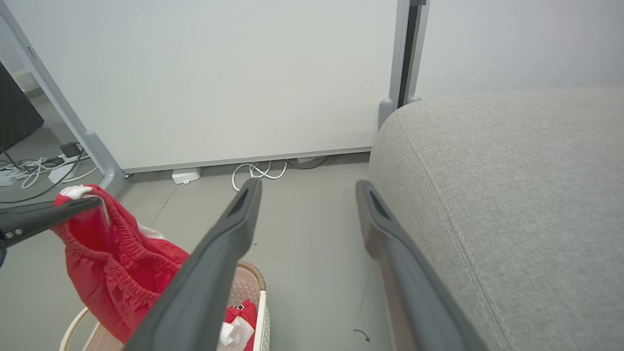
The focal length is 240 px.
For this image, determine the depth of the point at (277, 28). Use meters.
It's 0.567 m away.
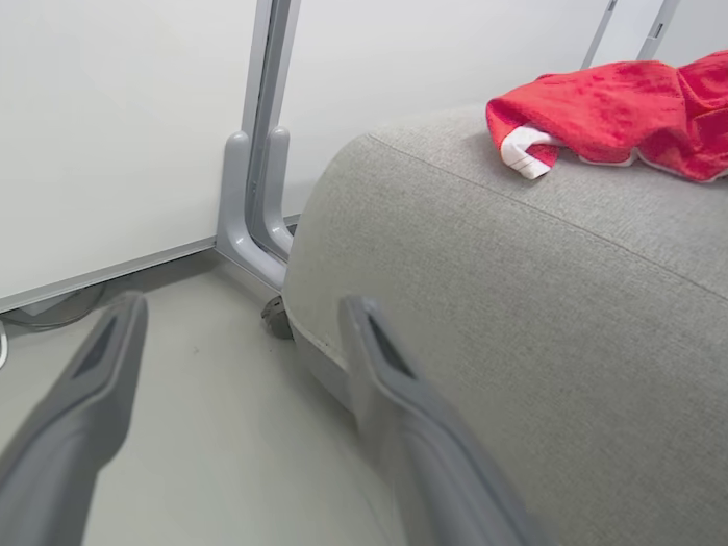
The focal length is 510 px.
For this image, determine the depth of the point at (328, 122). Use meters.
It's 0.817 m away.
